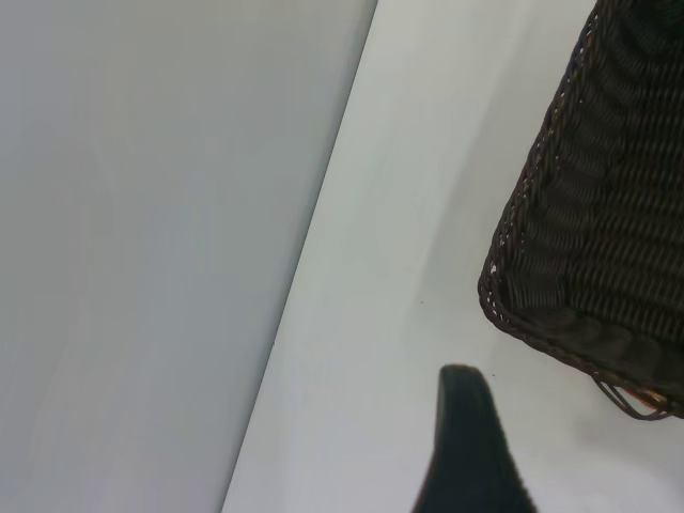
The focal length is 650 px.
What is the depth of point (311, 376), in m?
0.71
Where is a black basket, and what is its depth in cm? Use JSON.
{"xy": [599, 246], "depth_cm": 52.4}
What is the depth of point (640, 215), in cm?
51.2
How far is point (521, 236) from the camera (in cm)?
49.2
